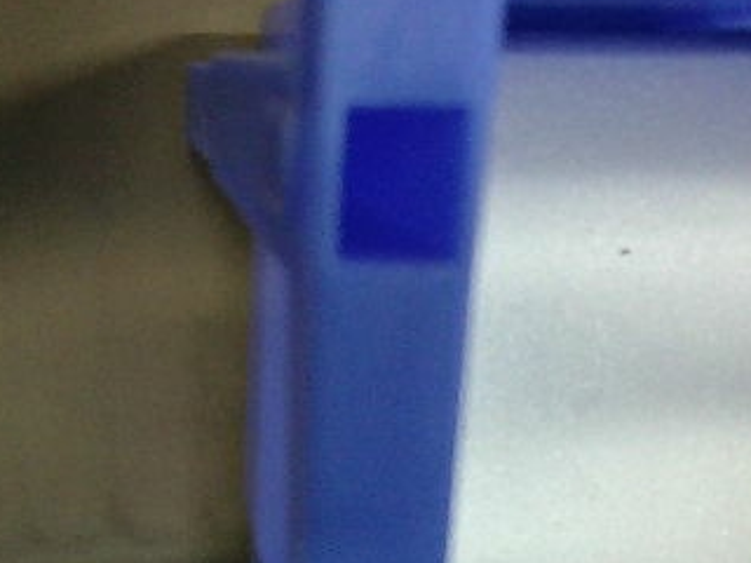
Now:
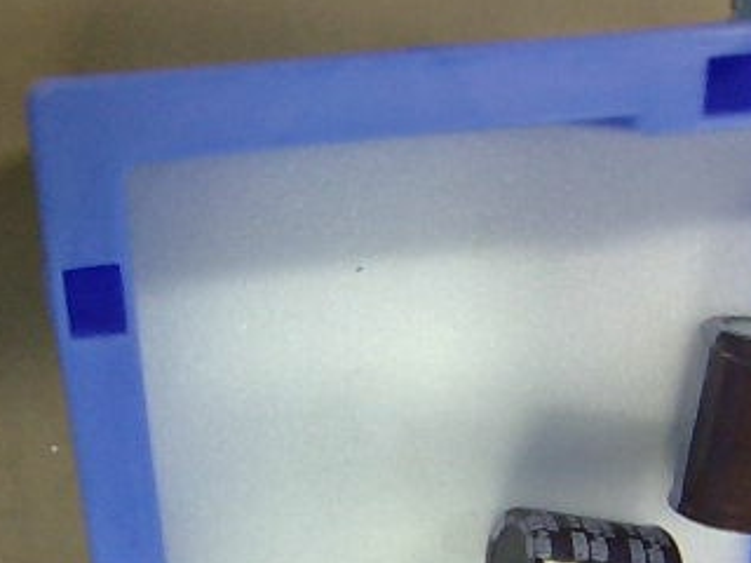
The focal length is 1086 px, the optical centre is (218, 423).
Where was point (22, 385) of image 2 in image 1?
out of view
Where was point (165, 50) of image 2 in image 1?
out of view
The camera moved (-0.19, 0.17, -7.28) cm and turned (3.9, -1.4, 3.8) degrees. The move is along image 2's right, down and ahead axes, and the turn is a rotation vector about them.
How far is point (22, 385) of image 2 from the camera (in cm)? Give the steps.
Same point in image 1: out of view, so can't triangulate
Depth ≈ 29.4 cm
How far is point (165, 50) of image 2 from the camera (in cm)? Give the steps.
Same point in image 1: out of view, so can't triangulate
Depth ≈ 27.2 cm
